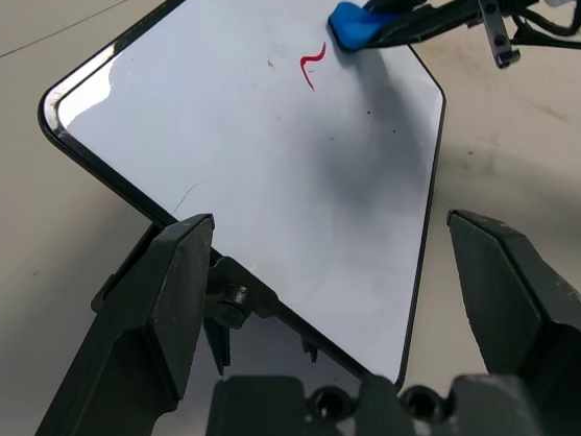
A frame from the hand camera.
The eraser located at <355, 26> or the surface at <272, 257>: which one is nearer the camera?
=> the surface at <272, 257>
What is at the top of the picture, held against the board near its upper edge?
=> It is a blue pad that looks like an eraser, held by a black gripper.
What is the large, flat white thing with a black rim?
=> A whiteboard
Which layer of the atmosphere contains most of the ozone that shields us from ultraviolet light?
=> The stratosphere
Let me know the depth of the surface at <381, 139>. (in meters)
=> about 0.268 m
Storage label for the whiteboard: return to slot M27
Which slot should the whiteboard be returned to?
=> The whiteboard should be returned to slot M27.
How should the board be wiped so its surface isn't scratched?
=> Gently, with a soft, clean pad
